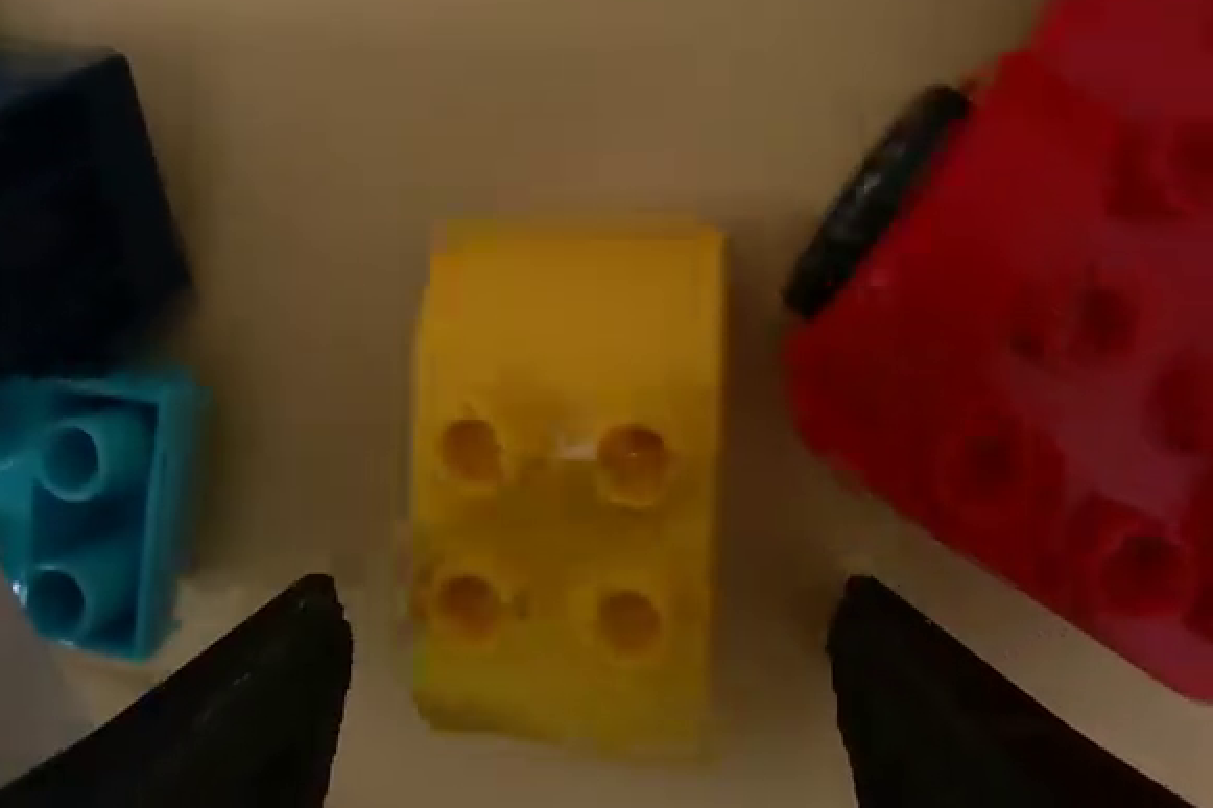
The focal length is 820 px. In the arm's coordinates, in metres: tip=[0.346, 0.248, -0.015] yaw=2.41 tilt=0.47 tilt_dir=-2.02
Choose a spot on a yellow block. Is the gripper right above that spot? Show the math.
Yellow block: pixel (568, 548)
Going straight down, the gripper lands at: (585, 623)
Offset right in the picture ≈ 0.000 m
Offset up in the picture ≈ 0.012 m
Picture right, in the arm's axes = (cos(yaw), sin(yaw)) = (cos(2.41), sin(2.41)) = (-0.744, 0.668)
Picture up, in the arm's axes = (-sin(yaw), cos(yaw)) = (-0.668, -0.744)
Move = offset right × picture right + offset up × picture up = 0.000 × (-0.744, 0.668) + 0.012 × (-0.668, -0.744) = (-0.008, -0.009) m
Target = tip + move = (0.346, 0.248) + (-0.008, -0.009) = (0.338, 0.239) m
Length of the move = √((-0.008)² + (-0.009)²) = 0.012 m
Lined up (within 0.02 m)? 0.012 < 0.02, so yes
